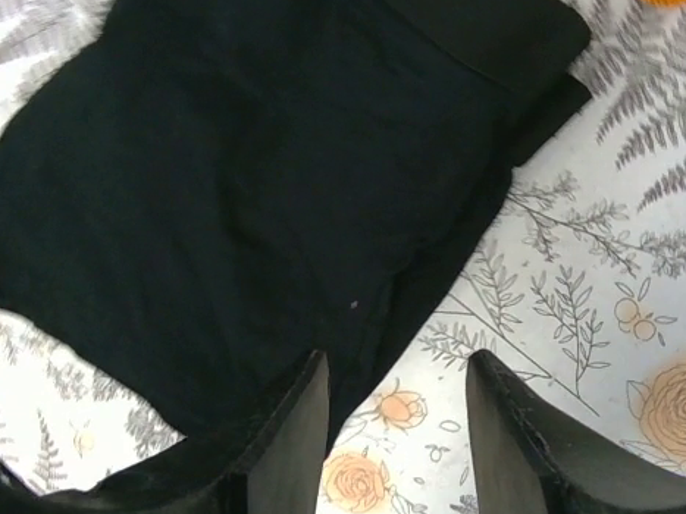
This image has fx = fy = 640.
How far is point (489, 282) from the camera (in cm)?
25.5
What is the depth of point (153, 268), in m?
0.264
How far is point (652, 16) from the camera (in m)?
0.236
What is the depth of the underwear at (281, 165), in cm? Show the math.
Actual span ≈ 16.3 cm
Edges: (101, 33), (448, 288)
Span in the image = √((448 - 101)² + (288 - 33)²) = 431 px
Distance from the camera = focal length × actual span / span in the image = 640 × 16.3 / 431 = 24.2 cm
